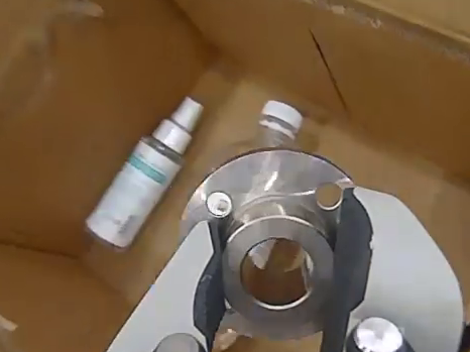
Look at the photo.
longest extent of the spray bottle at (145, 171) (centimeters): 14
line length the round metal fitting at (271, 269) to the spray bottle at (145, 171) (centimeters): 28
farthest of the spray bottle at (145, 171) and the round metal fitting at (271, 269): spray bottle
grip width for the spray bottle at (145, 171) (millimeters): 39
